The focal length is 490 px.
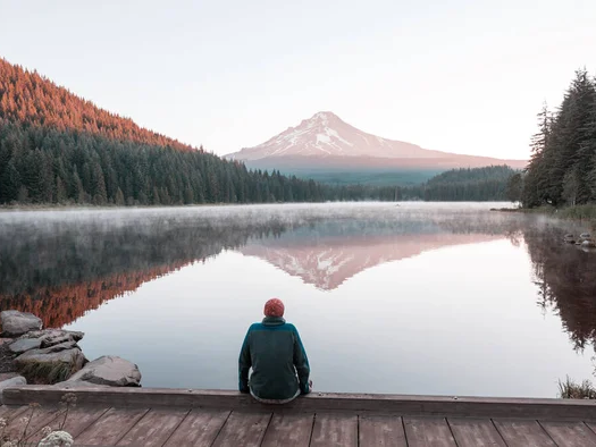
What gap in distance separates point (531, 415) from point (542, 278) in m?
16.6

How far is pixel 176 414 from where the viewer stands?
5.65m

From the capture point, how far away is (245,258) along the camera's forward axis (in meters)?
28.4

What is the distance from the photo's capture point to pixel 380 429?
5.21 metres

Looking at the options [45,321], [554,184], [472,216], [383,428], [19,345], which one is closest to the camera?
[383,428]

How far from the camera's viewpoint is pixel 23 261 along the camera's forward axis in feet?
86.2

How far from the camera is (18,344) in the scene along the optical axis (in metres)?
11.2

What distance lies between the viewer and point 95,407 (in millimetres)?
5880

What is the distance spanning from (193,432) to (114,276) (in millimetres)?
18148

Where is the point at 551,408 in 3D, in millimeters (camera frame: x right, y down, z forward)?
(2749, 2016, 5370)

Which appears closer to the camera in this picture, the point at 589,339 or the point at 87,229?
the point at 589,339

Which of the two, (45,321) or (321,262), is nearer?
(45,321)

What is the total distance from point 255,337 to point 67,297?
14.2m

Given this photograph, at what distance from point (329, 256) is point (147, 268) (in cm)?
999

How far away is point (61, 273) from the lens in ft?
73.0

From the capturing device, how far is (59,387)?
643 centimetres

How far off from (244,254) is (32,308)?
14914 millimetres

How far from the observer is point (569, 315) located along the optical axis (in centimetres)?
1389

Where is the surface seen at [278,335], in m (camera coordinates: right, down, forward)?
(-0.22, 1.27, 5.61)

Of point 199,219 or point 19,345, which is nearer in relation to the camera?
point 19,345

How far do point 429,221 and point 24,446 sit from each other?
6278 cm

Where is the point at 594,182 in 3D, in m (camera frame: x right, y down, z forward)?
(29.26, -4.09, 48.85)

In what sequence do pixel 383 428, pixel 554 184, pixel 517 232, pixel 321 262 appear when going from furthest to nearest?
pixel 554 184, pixel 517 232, pixel 321 262, pixel 383 428
